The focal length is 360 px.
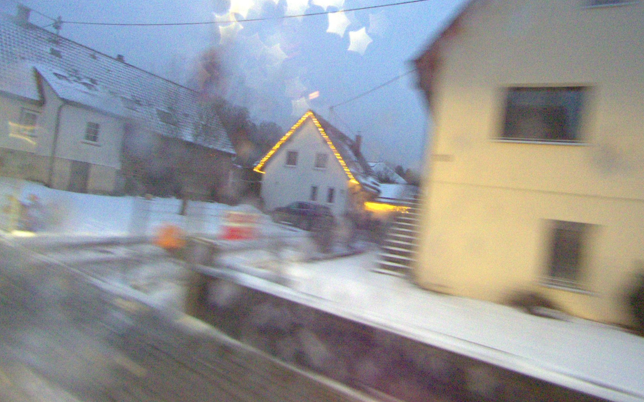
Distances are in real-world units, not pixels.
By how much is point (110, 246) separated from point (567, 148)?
933 centimetres

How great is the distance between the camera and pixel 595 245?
6.87 meters

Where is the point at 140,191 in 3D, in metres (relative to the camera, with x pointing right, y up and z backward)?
(-13.03, 0.65, -25.94)

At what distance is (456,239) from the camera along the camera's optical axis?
7.72 m

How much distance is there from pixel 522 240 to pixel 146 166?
83.6 ft

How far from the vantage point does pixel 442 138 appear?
801cm

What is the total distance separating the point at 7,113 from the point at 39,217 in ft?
58.3

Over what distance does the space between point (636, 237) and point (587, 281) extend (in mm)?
1163

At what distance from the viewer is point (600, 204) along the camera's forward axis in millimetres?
6719

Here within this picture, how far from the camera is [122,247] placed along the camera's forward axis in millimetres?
7335

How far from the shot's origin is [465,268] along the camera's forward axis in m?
7.60

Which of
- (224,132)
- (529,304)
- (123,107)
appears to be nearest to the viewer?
(224,132)

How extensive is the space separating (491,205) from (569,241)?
5.38 ft

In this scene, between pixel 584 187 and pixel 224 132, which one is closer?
pixel 224 132

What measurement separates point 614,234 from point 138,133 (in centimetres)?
2684

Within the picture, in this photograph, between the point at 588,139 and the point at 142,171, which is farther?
the point at 142,171

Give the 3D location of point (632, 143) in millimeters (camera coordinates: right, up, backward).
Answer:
(5897, 1048, -6634)

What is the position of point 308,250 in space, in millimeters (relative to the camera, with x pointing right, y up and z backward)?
(-334, -1247, -9252)

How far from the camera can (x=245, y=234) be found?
259 inches

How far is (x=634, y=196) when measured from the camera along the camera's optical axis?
655cm

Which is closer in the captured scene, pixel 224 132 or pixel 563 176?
pixel 224 132

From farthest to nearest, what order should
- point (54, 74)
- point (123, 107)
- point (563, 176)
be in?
point (123, 107) → point (54, 74) → point (563, 176)

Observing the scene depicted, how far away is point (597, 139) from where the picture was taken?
6.84 meters
